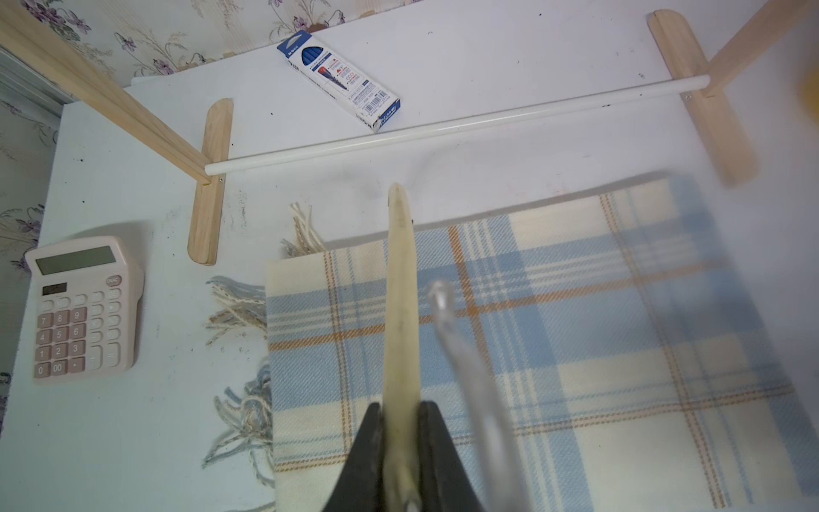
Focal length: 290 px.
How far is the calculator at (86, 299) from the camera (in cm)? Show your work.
Real span ≈ 14.5 cm
Opposite edges: (83, 238), (91, 376)
Apparent span = √((91 − 83)² + (376 − 238)²) = 138 px
Depth = focal length × real span / apparent span = 290 × 14.5 / 138 = 30.5 cm
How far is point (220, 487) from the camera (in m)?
0.28
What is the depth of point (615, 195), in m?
0.28
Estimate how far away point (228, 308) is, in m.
0.31
